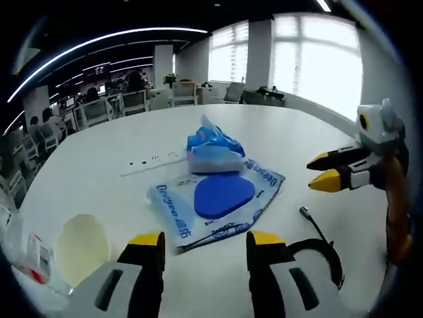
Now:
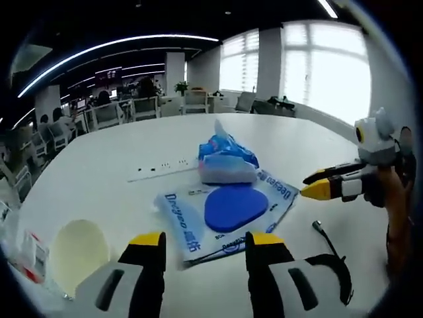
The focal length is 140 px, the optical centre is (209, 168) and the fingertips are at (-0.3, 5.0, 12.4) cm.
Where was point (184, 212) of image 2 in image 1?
[174, 202]
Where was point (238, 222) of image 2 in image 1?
[226, 209]
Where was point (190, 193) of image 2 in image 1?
[180, 183]
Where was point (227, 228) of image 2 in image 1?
[216, 215]
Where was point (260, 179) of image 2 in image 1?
[247, 168]
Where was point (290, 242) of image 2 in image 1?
[277, 226]
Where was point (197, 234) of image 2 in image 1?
[188, 221]
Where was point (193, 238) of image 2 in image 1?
[184, 225]
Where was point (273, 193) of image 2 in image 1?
[260, 181]
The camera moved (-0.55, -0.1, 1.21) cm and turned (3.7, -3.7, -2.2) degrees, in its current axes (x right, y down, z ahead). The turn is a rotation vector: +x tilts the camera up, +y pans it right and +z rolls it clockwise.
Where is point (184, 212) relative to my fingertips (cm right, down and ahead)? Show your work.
In image 1: (174, 202)
Lens distortion: small
With the camera's turn undone = (174, 202) rotated by (-3.7, 3.7, 2.2) degrees = (181, 210)
Disparity in x = 181 - 184 = -3 px, too small to triangulate
Estimated depth ~ 18.9 cm
Right of the camera ~ -3.6 cm
Down from the camera ~ 6.3 cm
From the fingertips = (right, down, depth) - fingertips = (-3.6, 6.3, 18.9) - (-0.3, 5.0, 12.4) = (-3.3, 1.3, 6.5) cm
Between the fingers? no
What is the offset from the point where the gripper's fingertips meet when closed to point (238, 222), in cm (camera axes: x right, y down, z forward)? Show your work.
In image 1: (226, 209)
Lens distortion: small
With the camera's turn undone = (226, 209) rotated by (-3.7, 3.7, 2.2) degrees = (234, 220)
Disparity in x = 234 - 238 = -4 px, too small to triangulate
Estimated depth ~ 18.2 cm
Right of the camera ~ 4.1 cm
Down from the camera ~ 7.6 cm
From the fingertips = (right, down, depth) - fingertips = (4.1, 7.6, 18.2) - (-0.3, 5.0, 12.4) = (4.4, 2.6, 5.8) cm
Between the fingers? no
